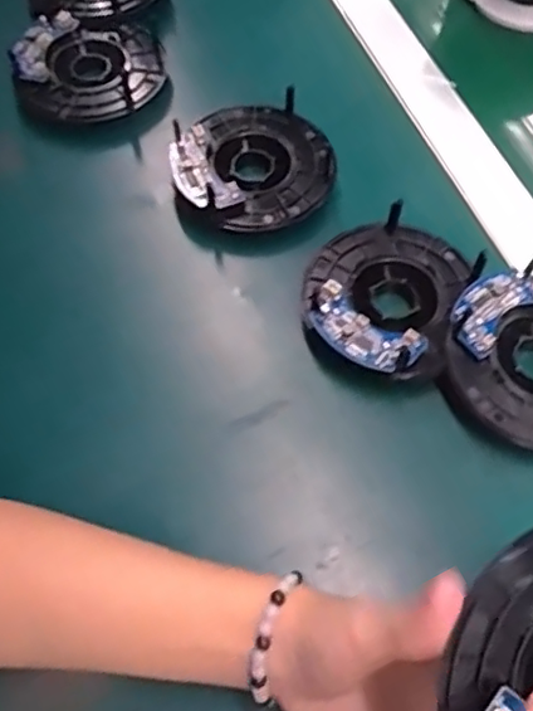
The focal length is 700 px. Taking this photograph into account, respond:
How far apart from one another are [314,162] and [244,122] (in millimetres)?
58

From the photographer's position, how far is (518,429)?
0.354 metres

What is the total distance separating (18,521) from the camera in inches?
11.89

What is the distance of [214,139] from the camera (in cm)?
44.8

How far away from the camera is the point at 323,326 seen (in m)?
0.376

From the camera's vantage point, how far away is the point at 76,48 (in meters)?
0.487

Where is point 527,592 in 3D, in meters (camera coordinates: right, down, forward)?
(0.080, 0.072, 0.214)

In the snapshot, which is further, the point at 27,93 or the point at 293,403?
the point at 27,93

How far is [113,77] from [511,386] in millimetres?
332

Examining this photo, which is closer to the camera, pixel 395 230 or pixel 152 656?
pixel 152 656

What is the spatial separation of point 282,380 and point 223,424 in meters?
0.040

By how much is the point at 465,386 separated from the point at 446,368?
0.045ft

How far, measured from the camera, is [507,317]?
372 millimetres

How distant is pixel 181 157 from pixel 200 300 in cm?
9.3

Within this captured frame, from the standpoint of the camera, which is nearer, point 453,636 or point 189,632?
point 453,636

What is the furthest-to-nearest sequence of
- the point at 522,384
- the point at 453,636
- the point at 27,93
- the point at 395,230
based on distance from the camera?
1. the point at 27,93
2. the point at 395,230
3. the point at 522,384
4. the point at 453,636

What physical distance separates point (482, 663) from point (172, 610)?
13.1cm

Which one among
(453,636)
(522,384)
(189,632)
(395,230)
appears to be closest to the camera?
(453,636)

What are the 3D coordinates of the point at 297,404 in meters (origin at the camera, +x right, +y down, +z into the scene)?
(0.017, 0.026, 0.378)

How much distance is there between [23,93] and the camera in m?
0.463

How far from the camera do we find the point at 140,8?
1.651ft

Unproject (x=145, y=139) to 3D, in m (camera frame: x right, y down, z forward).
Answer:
(-0.084, -0.151, 0.486)

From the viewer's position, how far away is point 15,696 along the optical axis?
31.6 cm
